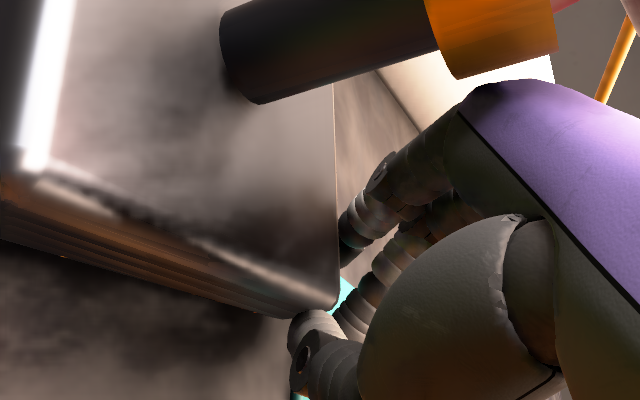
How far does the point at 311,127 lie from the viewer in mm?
177

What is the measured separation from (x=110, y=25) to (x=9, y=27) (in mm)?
18

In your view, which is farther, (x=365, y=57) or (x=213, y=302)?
(x=213, y=302)

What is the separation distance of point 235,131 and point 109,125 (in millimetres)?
41

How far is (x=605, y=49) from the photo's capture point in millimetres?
1441

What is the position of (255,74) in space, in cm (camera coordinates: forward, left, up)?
(13.7, 1.6, 3.1)

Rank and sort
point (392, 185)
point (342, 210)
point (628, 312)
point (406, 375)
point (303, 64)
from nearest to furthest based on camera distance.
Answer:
point (628, 312) → point (406, 375) → point (303, 64) → point (392, 185) → point (342, 210)

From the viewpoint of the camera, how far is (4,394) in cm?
10.1

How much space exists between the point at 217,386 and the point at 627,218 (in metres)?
0.121

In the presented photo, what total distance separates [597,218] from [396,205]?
95mm

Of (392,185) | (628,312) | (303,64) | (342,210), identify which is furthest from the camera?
(342,210)

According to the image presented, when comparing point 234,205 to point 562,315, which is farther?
point 234,205

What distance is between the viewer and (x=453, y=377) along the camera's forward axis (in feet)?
0.280

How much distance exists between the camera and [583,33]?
1483mm

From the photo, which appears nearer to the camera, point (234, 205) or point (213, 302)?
point (234, 205)

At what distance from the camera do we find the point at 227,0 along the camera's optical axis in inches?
5.70

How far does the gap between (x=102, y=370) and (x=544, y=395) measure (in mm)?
90

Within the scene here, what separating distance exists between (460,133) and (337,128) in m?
0.161

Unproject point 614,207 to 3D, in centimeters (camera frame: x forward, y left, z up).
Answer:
(6.9, -3.7, -0.1)

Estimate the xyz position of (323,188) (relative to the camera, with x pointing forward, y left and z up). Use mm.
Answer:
(176, -1, 4)

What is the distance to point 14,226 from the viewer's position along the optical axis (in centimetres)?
9.3

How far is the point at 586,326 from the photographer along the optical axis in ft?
0.213

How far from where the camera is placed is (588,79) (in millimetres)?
1436
